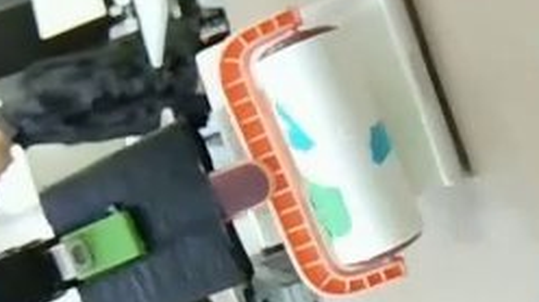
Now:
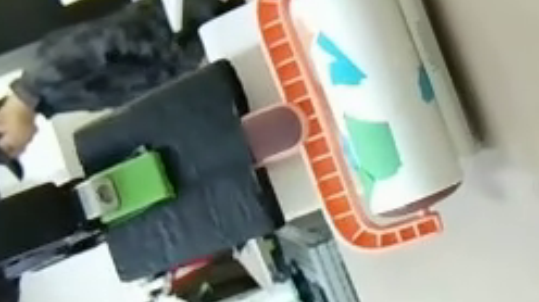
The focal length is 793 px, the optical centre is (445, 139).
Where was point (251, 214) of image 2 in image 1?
moved
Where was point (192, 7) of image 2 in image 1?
[174, 45]
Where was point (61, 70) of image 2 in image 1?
[43, 104]
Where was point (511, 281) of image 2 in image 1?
out of view
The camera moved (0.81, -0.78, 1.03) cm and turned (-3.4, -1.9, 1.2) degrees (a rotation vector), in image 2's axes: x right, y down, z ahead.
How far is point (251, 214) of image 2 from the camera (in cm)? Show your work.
Match in image 1: it moved, so can't triangulate
Depth: about 34.4 cm
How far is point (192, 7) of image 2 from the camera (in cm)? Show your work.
Match in image 1: (174, 45)
Lens distortion: too large to triangulate
Depth: about 169.5 cm
